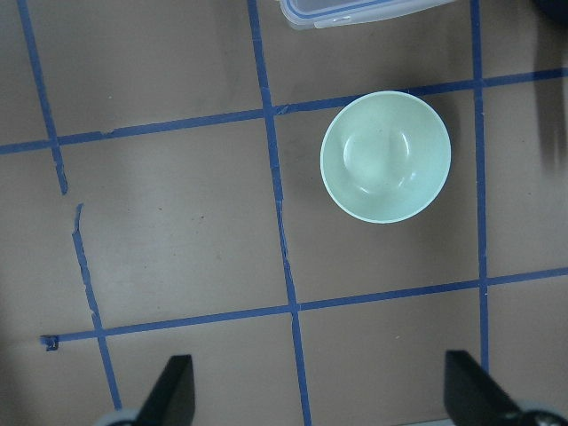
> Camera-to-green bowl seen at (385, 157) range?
Roughly 47.9 centimetres.
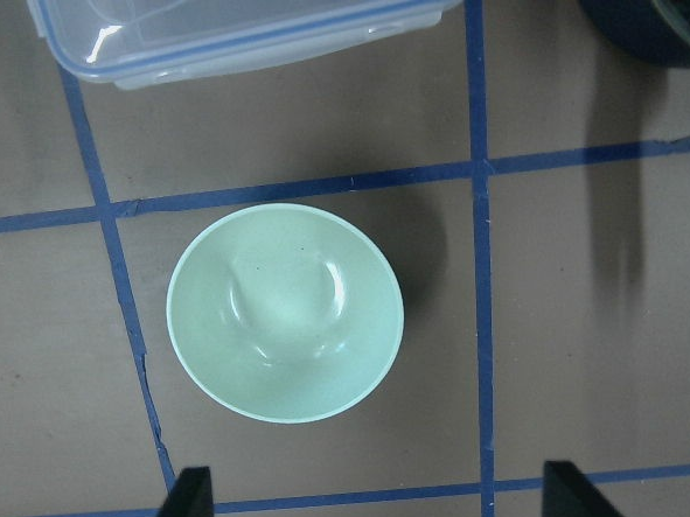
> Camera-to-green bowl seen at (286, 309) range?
Roughly 36.7 centimetres.
